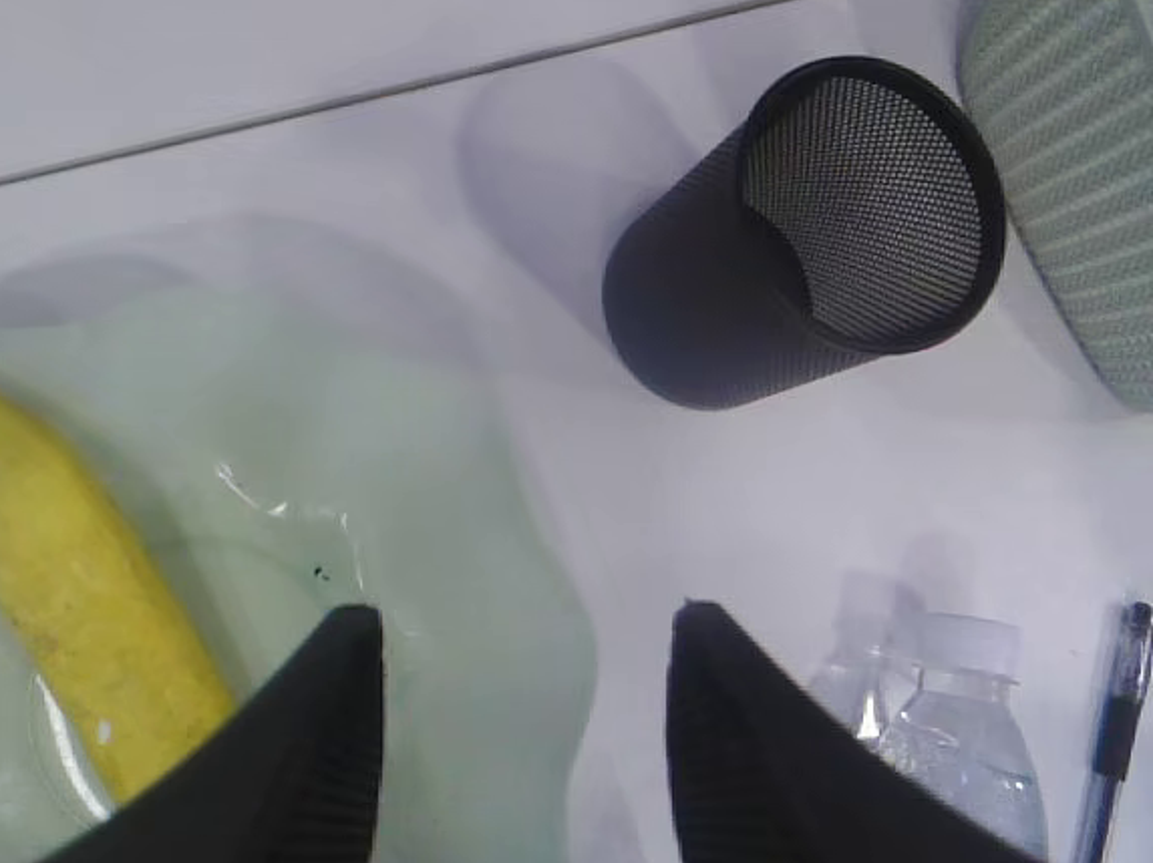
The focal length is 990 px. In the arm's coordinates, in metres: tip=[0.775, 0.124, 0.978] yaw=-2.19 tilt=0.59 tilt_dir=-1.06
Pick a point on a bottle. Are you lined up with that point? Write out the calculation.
Bottle: at (954, 739)
Where the gripper would land: (343, 609)
Gap right in the picture ≈ 0.224 m
Gap up in the picture ≈ -0.045 m
Picture right, in the arm's axes = (cos(yaw), sin(yaw)) = (cos(-2.19), sin(-2.19)) = (-0.580, -0.814)
Picture up, in the arm's axes = (-sin(yaw), cos(yaw)) = (0.814, -0.580)
Move = gap right × picture right + gap up × picture up = 0.224 × (-0.580, -0.814) + (-0.045) × (0.814, -0.580) = (-0.167, -0.156) m
New position = tip + move = (0.775, 0.124) + (-0.167, -0.156) = (0.608, -0.032) m
Length of the move = √((-0.167)² + (-0.156)²) = 0.229 m
Lined up (within 0.02 m)? 0.229 ≥ 0.02, so no
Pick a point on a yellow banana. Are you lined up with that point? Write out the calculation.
Yellow banana: at (117, 650)
Where the gripper would land: (343, 609)
Gap right in the picture ≈ -0.062 m
Gap up in the picture ≈ -0.008 m
Picture right, in the arm's axes = (cos(yaw), sin(yaw)) = (cos(-2.19), sin(-2.19)) = (-0.580, -0.814)
Picture up, in the arm's axes = (-sin(yaw), cos(yaw)) = (0.814, -0.580)
Move = gap right × picture right + gap up × picture up = -0.062 × (-0.580, -0.814) + (-0.008) × (0.814, -0.580) = (0.029, 0.055) m
New position = tip + move = (0.775, 0.124) + (0.029, 0.055) = (0.804, 0.179) m
Length of the move = √(0.029² + 0.055²) = 0.062 m
Lined up (within 0.02 m)? 0.062 ≥ 0.02, so no
